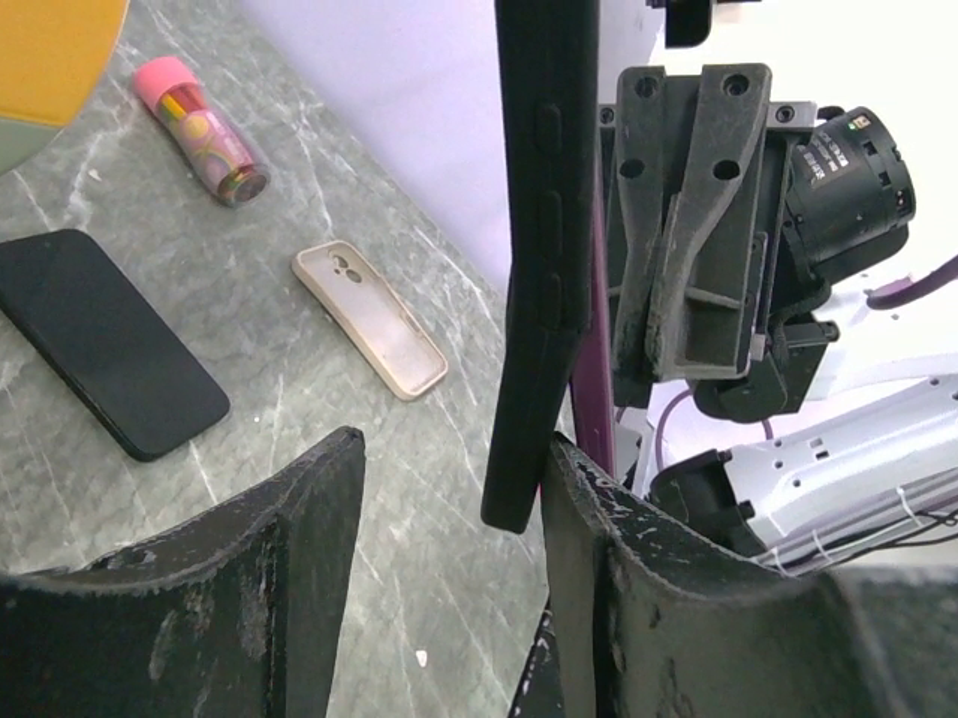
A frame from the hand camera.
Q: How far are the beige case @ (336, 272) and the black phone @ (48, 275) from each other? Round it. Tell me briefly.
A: Close to 9 inches.
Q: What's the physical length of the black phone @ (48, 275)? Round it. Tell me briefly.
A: Approximately 6 inches.
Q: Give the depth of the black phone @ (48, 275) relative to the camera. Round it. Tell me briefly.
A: 14 inches.
